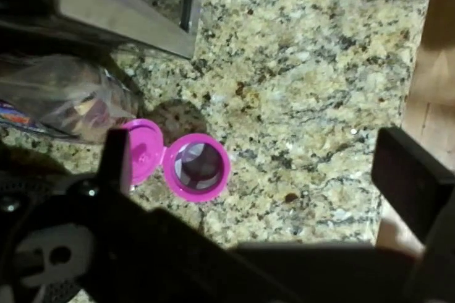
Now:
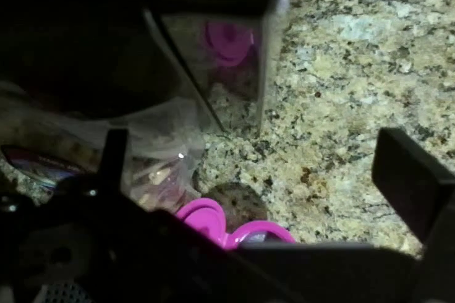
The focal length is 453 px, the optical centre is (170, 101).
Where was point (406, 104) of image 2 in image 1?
[331, 16]
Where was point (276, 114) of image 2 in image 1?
[212, 33]
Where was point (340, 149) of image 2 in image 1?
[271, 63]
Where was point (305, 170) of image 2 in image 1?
[239, 84]
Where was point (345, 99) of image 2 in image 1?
[276, 15]
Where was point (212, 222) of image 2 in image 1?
[150, 139]
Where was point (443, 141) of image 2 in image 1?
[364, 49]
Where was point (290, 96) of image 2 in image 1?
[225, 15]
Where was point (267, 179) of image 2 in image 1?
[206, 94]
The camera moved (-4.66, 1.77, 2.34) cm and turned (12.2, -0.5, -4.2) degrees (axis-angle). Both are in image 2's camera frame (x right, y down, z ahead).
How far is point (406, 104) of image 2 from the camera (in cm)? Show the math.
Match in image 1: (331, 16)
Lens distortion: small
With the camera's turn undone = (331, 16) rotated by (-12.2, 0.5, 4.2) degrees = (335, 125)
Shift in x = 335 - 406 = -71 px
Pixels from centre = 335 - 170 = 165 px
Depth = (focal length · move right - pixels from centre · move ahead) / shift = (453 · (-4.66) - 165 · 2.34) / (-71) = (-2110.98 - 386.1) / (-71) = -2497.08 / (-71) = 35.2 cm
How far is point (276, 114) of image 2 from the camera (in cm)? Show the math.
Match in image 1: (212, 33)
Lens distortion: small
With the camera's turn undone = (212, 33) rotated by (-12.2, 0.5, 4.2) degrees = (217, 133)
Shift in x = 217 - 276 = -59 px
Pixels from centre = 217 - 170 = 47 px
Depth = (focal length · move right - pixels from centre · move ahead) / shift = (453 · (-4.66) - 47 · 2.34) / (-59) = (-2110.98 - 109.98) / (-59) = -2220.96 / (-59) = 37.6 cm
